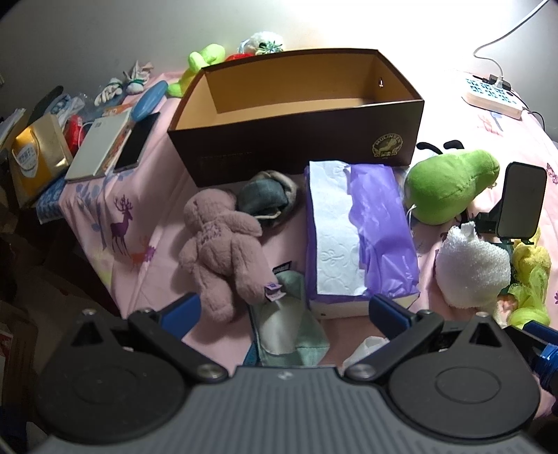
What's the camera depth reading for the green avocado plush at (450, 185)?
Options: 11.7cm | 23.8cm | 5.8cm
23.8cm
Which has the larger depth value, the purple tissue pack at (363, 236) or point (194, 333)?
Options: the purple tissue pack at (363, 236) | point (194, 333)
point (194, 333)
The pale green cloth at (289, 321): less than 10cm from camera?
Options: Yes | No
No
